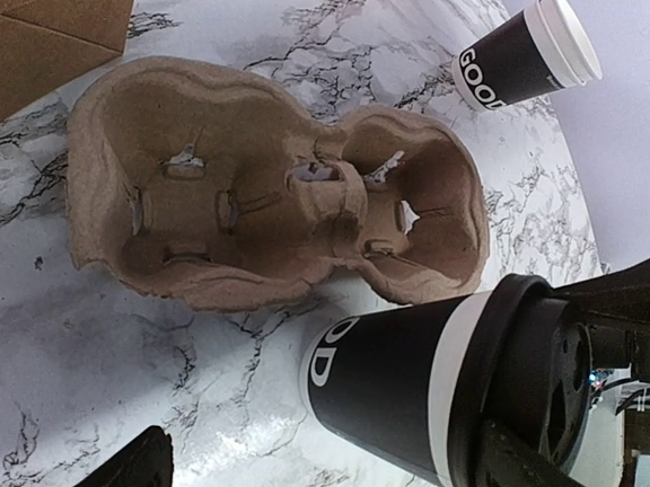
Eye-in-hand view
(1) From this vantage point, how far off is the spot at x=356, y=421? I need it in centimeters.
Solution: 13.6
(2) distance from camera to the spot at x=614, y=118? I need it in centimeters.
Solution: 47.4
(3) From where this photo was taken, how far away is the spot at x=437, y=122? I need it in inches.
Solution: 8.1
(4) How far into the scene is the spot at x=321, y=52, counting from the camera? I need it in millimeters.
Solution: 233
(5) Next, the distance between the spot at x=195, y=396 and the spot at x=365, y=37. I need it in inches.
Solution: 10.5
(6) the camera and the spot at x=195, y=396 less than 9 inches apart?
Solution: Yep
